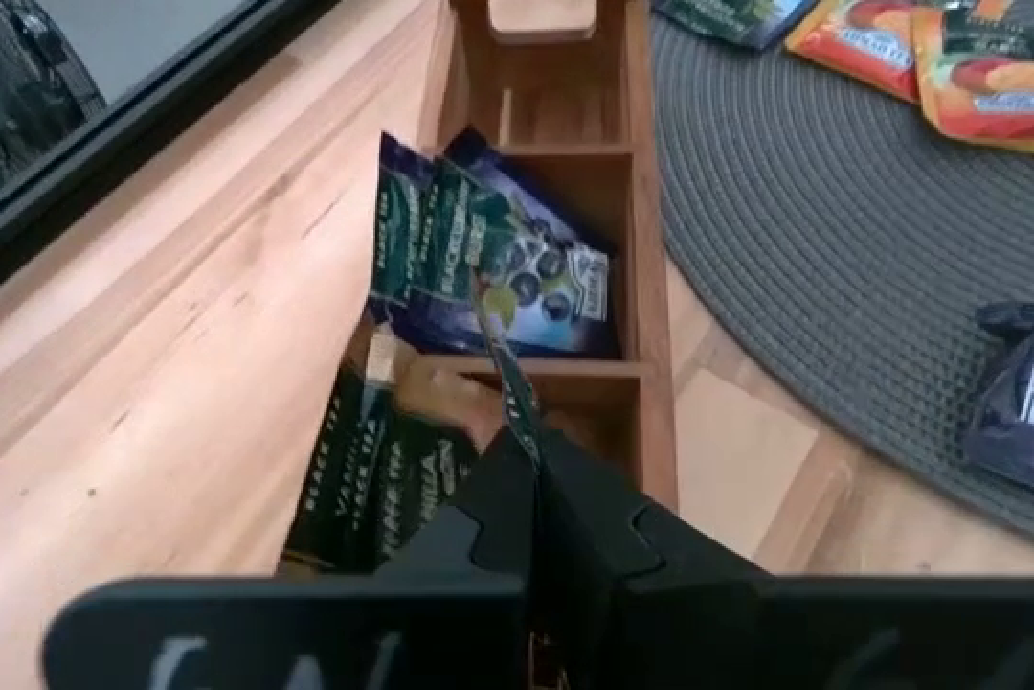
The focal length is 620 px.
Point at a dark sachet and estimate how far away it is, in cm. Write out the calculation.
Position in the image: (1027, 428)
Edge pixels: (1023, 303), (1023, 483)
Span in the image = 483 − 303 = 180 px
Real span ≈ 5.6 cm
Distance = focal length × real span / span in the image = 620 × 5.6 / 180 = 19.3 cm
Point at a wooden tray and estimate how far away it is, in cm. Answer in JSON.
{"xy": [540, 60], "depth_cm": 25.3}
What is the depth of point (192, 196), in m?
0.272
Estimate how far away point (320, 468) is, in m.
0.123
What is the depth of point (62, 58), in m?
1.028
